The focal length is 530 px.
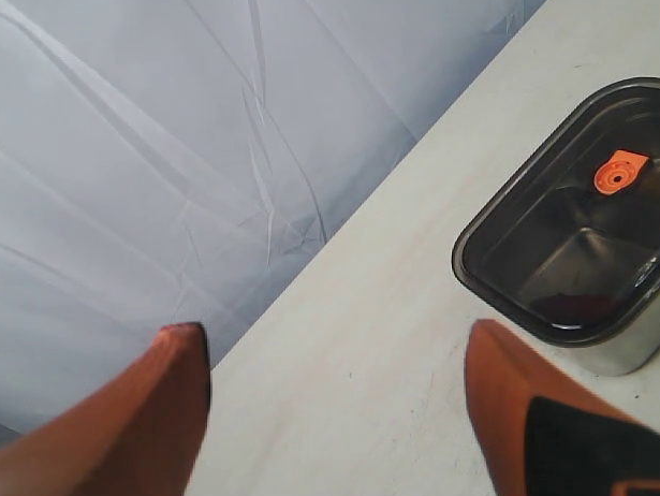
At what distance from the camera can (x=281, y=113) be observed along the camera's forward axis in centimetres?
71.1

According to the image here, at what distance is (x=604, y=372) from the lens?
357mm

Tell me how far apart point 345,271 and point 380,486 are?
0.28 m

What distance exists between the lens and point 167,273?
720 millimetres

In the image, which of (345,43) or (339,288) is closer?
(339,288)

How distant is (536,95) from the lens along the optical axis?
2.073 feet

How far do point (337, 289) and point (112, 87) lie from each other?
14.16 inches

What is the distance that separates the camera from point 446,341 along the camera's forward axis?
473mm

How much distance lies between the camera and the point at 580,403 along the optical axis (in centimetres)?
8.4

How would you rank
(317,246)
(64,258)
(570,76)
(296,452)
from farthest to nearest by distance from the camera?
(317,246) > (64,258) > (570,76) > (296,452)

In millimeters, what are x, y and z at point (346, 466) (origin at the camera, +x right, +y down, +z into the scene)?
(14, 184, 459)

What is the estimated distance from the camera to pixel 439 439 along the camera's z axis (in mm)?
416

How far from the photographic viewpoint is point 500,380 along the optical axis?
3.92 inches

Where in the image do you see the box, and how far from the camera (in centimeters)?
[633, 353], 33.3 centimeters

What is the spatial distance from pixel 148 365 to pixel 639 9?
71.3 centimetres

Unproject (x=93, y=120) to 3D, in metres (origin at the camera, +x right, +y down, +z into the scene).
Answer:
(-0.281, -0.152, 0.627)

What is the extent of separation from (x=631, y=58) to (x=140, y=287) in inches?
25.46

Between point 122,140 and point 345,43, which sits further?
point 345,43
